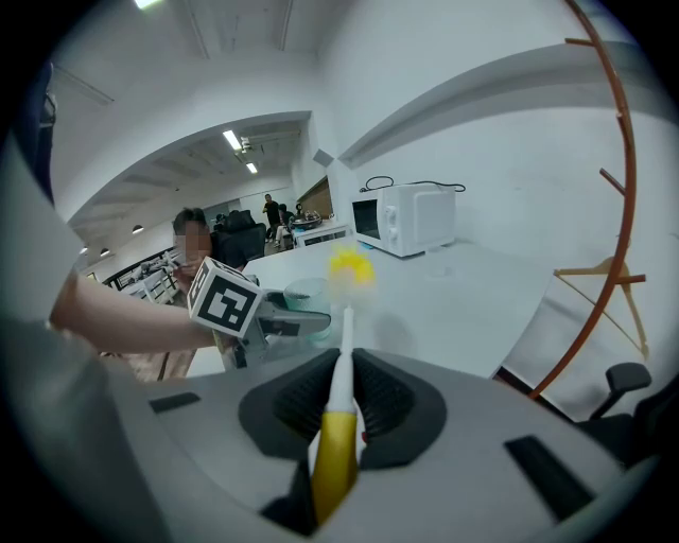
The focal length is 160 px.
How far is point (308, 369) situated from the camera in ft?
0.248

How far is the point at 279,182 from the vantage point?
16.324 feet

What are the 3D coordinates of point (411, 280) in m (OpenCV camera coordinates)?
(0.183, 0.031, 0.420)

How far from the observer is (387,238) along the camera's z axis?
579mm

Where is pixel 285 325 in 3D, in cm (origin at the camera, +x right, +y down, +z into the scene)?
(-7.6, 7.3, 19.6)

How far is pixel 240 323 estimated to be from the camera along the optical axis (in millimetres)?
156

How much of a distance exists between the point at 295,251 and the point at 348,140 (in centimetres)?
121.7

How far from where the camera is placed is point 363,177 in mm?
1560

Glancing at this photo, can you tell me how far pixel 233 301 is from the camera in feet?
0.494

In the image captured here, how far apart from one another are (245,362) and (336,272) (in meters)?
0.167

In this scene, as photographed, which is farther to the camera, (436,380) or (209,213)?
(209,213)

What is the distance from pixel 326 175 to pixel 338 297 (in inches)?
109.89

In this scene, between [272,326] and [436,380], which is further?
[272,326]

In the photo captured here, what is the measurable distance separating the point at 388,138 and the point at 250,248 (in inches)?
54.34

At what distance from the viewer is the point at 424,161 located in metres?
0.813

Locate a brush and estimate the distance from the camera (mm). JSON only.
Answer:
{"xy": [341, 365], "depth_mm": 97}

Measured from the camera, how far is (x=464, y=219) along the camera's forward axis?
0.702m

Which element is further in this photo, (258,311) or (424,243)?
(424,243)
